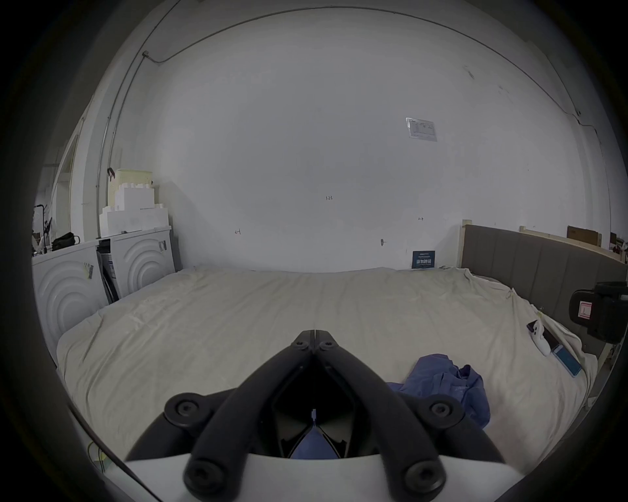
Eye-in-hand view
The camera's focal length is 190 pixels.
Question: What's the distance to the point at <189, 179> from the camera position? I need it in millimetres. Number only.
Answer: 1197

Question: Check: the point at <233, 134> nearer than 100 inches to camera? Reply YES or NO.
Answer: YES

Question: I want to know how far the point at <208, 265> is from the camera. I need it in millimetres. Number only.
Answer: 1260

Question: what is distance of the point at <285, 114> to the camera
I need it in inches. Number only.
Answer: 40.6

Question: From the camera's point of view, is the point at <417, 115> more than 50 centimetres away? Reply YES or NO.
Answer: YES

